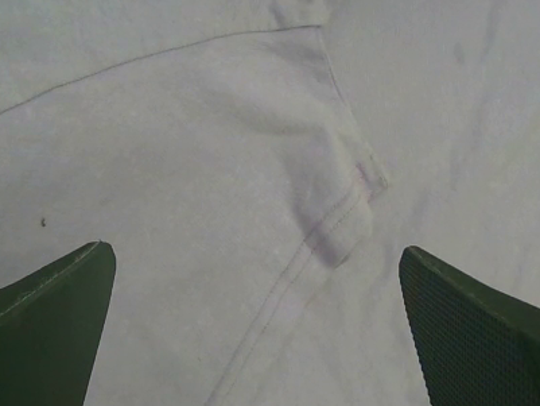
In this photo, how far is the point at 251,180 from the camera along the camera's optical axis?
0.252 metres

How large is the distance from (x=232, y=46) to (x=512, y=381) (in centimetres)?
19.6

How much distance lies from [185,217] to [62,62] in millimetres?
84

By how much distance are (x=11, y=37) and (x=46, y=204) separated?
69 millimetres

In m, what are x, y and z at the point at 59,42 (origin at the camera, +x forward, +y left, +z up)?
(0.215, 0.087, 0.066)

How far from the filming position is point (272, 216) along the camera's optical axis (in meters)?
0.258

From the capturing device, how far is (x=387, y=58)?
275 mm

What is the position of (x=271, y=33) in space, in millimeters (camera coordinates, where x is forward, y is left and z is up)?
(250, -1, 81)

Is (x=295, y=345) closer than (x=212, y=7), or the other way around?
(x=212, y=7)

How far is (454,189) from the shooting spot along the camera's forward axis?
298 mm

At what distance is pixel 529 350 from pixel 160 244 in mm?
182

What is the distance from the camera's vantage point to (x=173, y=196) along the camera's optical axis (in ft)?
0.784

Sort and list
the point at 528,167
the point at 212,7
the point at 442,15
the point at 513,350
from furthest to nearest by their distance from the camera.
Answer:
1. the point at 528,167
2. the point at 442,15
3. the point at 212,7
4. the point at 513,350

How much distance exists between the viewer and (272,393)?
0.268 meters

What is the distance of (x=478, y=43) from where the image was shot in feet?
0.971

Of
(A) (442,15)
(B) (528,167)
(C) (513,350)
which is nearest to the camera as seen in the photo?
(C) (513,350)

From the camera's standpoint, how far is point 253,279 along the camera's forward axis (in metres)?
0.257

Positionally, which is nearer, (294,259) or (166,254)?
(166,254)

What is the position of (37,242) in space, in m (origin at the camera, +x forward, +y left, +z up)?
(0.219, 0.098, -0.016)

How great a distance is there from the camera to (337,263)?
0.898ft

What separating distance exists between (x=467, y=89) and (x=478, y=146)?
33mm

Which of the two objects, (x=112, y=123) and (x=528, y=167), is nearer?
(x=112, y=123)
